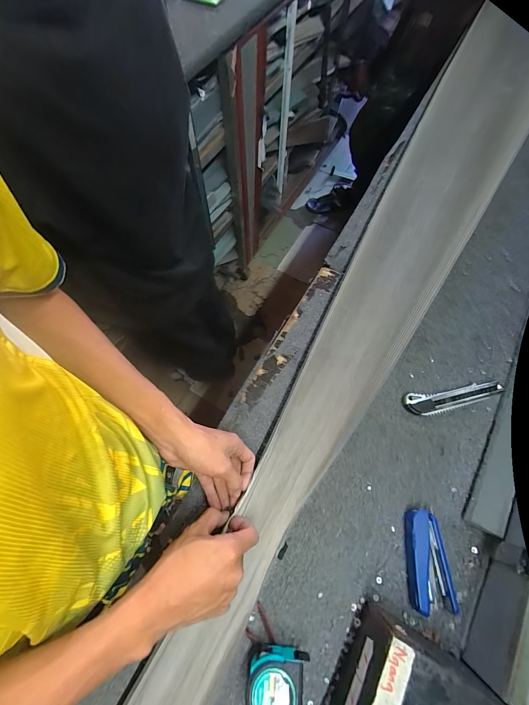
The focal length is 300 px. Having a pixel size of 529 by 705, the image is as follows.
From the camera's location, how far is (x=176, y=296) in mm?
708

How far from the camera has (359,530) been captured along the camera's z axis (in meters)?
0.41

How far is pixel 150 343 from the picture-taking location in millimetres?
783

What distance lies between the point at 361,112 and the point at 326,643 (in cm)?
183.4

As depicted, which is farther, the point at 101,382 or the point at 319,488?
the point at 319,488

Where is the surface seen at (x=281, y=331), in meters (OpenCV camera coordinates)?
(0.030, -0.038, 0.533)

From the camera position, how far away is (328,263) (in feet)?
1.91

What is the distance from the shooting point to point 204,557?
311mm

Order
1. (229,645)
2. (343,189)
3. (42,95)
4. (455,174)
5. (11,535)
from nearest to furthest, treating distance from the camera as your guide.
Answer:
1. (11,535)
2. (42,95)
3. (229,645)
4. (455,174)
5. (343,189)

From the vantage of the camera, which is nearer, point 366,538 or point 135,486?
point 135,486

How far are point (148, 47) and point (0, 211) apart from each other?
0.911ft

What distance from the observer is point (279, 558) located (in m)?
0.39

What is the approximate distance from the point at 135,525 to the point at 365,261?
548mm

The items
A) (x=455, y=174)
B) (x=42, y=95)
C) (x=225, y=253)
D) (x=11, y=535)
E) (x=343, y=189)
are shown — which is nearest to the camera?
(x=11, y=535)

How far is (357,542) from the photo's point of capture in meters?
0.41

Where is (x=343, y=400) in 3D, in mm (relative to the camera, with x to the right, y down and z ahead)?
(120, 73, 458)

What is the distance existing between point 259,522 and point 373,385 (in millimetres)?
260

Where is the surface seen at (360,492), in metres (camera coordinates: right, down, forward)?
(0.136, 0.198, 0.426)

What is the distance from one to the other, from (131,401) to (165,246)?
34.4cm

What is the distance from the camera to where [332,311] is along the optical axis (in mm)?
524

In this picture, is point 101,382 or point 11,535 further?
point 101,382

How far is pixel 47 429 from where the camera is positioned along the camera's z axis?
23.8 centimetres

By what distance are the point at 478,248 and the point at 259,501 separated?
601mm
